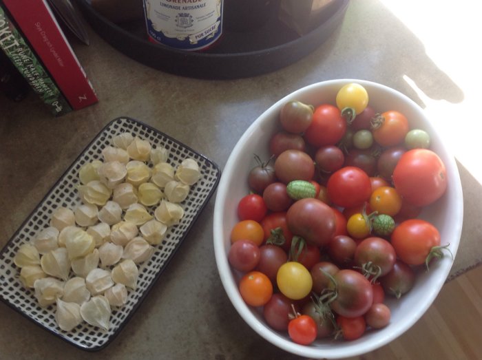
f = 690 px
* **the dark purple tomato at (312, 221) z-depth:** 60.9 cm
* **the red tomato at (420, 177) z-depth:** 62.6 cm
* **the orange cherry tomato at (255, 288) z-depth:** 60.8 cm
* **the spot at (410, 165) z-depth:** 63.4 cm
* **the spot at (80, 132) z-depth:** 75.0 cm
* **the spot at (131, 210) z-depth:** 67.3 cm
